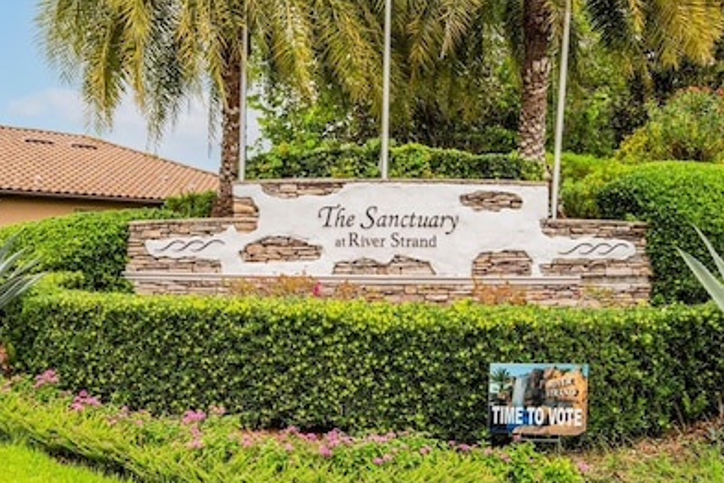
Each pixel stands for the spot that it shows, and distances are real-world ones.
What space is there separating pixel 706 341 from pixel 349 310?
307 centimetres

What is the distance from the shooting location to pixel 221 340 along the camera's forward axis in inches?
249

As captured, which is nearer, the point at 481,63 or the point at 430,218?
the point at 430,218

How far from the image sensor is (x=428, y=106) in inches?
716

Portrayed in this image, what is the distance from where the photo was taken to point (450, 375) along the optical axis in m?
5.82

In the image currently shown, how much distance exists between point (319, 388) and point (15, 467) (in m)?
2.37

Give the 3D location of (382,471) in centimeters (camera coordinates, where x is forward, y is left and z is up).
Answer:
(483, -13, -154)

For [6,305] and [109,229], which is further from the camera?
[109,229]

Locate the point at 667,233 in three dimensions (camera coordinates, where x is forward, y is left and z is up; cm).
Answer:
(940, -397, 11)

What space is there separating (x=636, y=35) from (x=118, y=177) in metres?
17.0

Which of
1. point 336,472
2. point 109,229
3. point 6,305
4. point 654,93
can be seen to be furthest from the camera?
point 654,93

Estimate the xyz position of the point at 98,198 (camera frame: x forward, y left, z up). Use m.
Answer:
(21.94, 8.12, 1.33)

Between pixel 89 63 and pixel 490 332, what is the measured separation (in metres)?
9.36

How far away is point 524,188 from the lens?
30.6 ft

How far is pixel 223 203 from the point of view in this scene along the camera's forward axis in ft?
41.1

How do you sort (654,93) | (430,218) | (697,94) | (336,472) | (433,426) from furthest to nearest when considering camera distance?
(654,93) → (697,94) → (430,218) → (433,426) → (336,472)

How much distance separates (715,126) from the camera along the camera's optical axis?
14073 millimetres

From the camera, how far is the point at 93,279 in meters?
11.0

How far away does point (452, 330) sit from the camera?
585cm

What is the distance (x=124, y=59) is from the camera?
454 inches

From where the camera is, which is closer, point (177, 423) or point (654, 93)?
point (177, 423)

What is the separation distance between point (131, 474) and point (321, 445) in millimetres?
1379

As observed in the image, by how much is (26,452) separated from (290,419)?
2.08 metres
